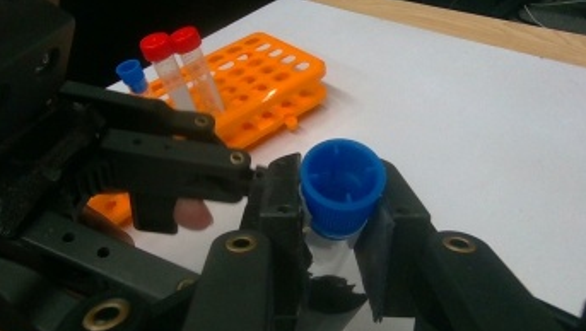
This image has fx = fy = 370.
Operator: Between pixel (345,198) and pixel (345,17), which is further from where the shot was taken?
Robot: pixel (345,17)
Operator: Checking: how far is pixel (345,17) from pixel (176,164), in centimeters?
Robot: ~44.1 cm
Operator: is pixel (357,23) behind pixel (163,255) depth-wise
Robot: yes
